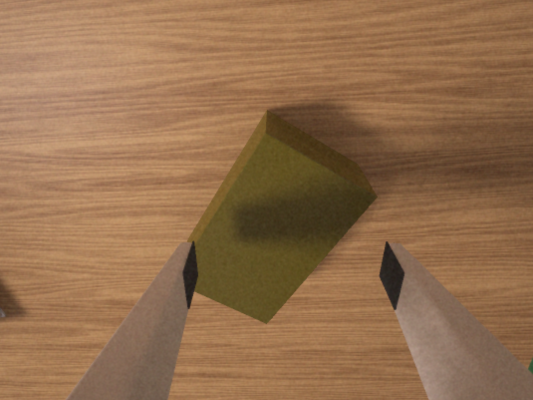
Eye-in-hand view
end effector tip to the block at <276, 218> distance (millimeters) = 21
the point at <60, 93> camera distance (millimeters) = 163
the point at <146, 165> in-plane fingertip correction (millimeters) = left: 75, then up: 15
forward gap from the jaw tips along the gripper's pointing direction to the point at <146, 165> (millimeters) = 58
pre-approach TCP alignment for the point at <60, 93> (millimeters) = left: 114, then up: 54
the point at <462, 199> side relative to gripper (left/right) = right
